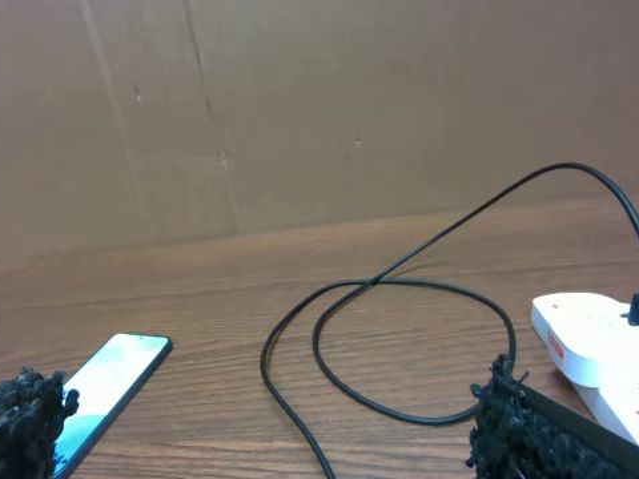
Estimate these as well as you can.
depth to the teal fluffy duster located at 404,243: No teal fluffy duster in view
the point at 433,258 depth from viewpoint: 52.0 centimeters
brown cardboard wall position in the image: 250,120
